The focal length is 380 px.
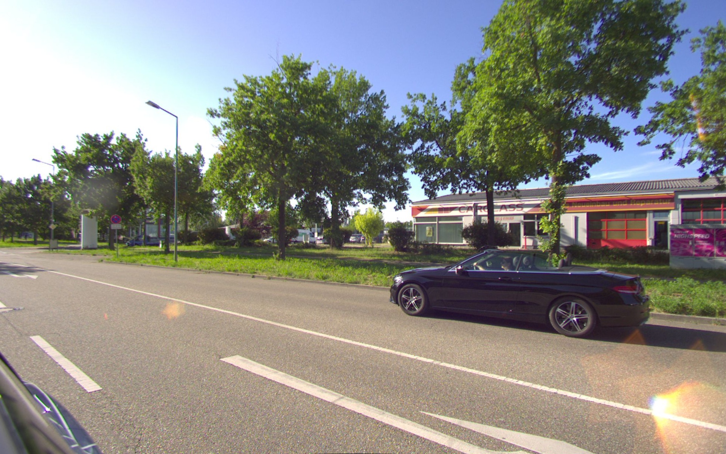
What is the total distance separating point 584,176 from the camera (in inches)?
707

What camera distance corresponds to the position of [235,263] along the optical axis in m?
20.2

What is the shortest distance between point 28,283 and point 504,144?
1738 centimetres

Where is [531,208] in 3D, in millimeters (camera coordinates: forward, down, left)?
(29576, -1299, -13671)

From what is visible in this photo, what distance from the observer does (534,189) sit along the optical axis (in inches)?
1440

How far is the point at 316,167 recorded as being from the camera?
53.8 feet

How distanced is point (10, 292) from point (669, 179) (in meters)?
40.4

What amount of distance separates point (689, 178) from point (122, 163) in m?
47.8

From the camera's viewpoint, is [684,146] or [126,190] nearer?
[684,146]

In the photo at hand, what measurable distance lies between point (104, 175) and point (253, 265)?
866 inches

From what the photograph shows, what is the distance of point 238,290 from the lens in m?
11.6

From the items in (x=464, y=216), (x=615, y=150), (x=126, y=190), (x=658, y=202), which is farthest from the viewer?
(x=126, y=190)

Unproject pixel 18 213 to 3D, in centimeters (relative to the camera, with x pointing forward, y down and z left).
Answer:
(5426, -172, 4872)

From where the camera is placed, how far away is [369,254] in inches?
1017

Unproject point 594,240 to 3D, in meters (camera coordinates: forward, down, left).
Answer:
(27.15, 1.04, -17.10)

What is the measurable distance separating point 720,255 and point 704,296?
11664 millimetres

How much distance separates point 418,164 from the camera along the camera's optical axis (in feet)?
66.0

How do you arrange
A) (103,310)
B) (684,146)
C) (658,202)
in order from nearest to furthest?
(103,310)
(684,146)
(658,202)

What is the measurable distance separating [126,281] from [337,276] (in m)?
7.93

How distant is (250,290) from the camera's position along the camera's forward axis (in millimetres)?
11803

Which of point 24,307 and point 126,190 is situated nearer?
point 24,307

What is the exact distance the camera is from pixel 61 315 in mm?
7370
